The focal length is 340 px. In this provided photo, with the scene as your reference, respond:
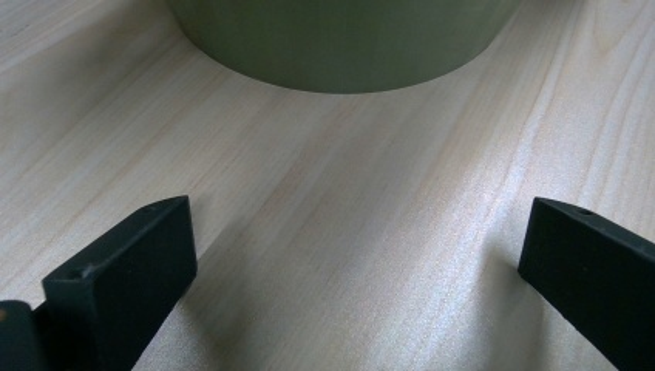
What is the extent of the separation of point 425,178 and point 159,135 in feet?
0.30

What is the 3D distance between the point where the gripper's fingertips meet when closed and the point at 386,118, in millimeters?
35

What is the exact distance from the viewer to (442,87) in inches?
5.04

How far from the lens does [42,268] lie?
0.318 feet

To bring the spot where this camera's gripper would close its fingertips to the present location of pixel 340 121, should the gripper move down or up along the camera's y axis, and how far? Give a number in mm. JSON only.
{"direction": "up", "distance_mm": 31}

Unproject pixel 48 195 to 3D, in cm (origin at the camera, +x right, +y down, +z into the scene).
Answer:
(-9.0, 0.3, 10.7)

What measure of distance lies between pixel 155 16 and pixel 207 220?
0.10 metres

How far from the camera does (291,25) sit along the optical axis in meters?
0.10

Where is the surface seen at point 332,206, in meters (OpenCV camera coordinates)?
(0.002, 0.006, 0.106)

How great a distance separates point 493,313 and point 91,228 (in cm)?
12.1

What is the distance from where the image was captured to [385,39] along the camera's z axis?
10.3 cm

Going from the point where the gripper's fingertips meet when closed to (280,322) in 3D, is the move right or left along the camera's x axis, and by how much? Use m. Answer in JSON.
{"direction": "left", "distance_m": 0.022}

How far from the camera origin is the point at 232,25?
0.11 metres

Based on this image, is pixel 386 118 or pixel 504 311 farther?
pixel 386 118

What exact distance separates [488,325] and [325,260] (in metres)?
0.05

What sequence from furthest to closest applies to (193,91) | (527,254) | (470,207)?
(193,91), (470,207), (527,254)

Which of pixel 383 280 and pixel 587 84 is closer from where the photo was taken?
pixel 383 280

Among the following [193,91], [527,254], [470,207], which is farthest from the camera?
[193,91]

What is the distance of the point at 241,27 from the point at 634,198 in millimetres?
139

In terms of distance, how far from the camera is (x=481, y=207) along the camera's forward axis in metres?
0.11

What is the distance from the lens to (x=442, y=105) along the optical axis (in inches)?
4.89

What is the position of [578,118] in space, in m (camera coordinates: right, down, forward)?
(0.092, -0.025, 0.122)

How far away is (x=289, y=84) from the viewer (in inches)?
4.93

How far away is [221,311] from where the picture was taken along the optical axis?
0.09 metres

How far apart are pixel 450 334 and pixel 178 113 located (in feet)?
0.38

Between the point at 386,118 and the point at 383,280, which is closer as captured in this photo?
the point at 383,280

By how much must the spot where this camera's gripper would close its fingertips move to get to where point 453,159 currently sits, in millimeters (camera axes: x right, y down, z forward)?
(33, -16, 0)
